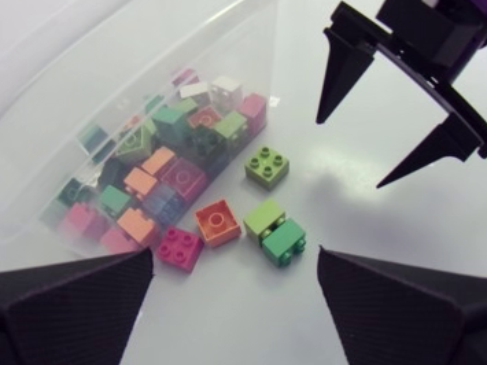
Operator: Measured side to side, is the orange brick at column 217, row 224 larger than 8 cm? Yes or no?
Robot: no
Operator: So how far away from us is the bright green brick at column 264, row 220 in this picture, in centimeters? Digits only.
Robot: 25.4
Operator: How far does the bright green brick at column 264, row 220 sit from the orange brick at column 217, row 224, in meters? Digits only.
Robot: 0.048
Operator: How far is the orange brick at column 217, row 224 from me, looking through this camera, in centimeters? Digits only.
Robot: 27.9
